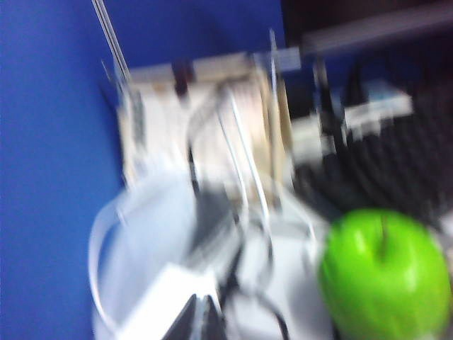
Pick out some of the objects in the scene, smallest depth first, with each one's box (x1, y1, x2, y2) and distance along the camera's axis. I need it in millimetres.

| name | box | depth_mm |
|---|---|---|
| green apple | [318, 209, 452, 340] | 189 |
| black cable | [238, 287, 290, 340] | 268 |
| black cable | [219, 214, 245, 309] | 285 |
| clear plastic container | [88, 171, 235, 339] | 301 |
| black keyboard | [294, 82, 453, 226] | 317 |
| black cable | [188, 140, 200, 196] | 358 |
| black cable | [344, 62, 368, 106] | 456 |

